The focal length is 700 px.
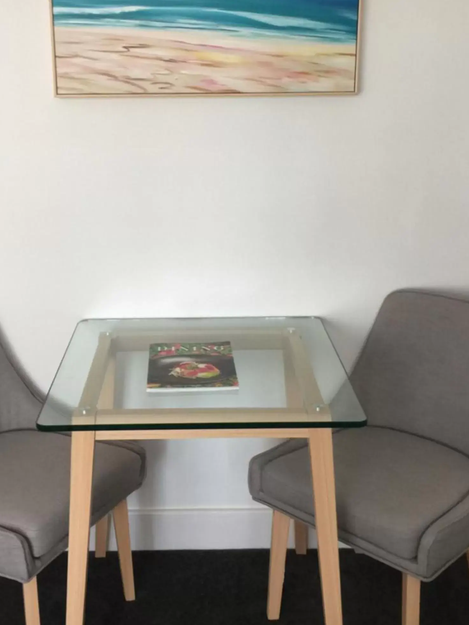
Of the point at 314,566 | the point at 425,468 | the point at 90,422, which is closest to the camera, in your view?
the point at 90,422

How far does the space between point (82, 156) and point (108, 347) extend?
1.87 ft

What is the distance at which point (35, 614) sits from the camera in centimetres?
173

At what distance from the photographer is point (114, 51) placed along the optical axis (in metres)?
1.93

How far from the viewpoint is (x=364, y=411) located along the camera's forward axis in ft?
6.76

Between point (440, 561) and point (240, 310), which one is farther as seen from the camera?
point (240, 310)

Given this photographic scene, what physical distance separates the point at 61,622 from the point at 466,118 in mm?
1882

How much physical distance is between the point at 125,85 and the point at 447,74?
3.03ft

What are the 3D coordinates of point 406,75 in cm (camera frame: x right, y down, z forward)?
(49, -68, 201)

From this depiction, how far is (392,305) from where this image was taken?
2141mm

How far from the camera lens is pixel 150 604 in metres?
2.14

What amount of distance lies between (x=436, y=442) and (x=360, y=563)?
1.79 feet

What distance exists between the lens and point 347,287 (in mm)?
2198

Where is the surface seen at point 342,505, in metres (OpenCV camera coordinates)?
(0.26, 0.47, 1.78)

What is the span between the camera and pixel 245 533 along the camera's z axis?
93.7 inches

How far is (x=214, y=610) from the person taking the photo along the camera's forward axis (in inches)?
83.4

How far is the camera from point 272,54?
1.96 meters

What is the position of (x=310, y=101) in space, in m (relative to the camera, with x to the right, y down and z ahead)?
(0.22, -0.61, 2.02)

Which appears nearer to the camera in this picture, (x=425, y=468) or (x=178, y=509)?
(x=425, y=468)

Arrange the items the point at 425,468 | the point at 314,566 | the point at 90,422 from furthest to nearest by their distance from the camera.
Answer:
the point at 314,566, the point at 425,468, the point at 90,422

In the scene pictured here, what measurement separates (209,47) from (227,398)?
3.26 feet

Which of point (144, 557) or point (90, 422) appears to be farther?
point (144, 557)

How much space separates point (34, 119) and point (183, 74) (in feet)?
1.48
